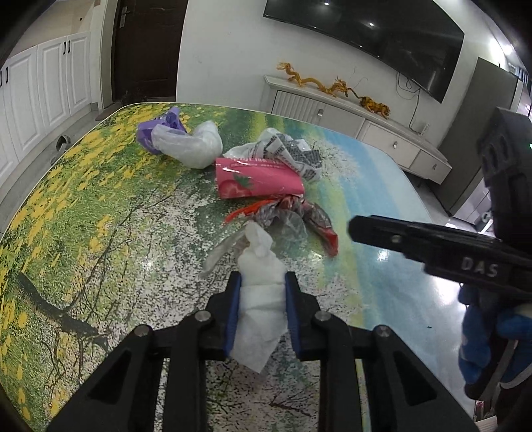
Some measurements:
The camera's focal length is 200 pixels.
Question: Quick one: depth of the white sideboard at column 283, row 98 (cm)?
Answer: About 95.0 cm.

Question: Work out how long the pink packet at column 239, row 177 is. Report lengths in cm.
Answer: About 6.9 cm.

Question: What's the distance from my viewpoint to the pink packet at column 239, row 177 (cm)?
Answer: About 15.8 cm.

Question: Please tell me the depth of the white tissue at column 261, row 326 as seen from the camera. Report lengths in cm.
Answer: About 9.4 cm.

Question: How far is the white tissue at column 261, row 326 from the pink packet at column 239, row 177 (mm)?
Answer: About 110 mm.

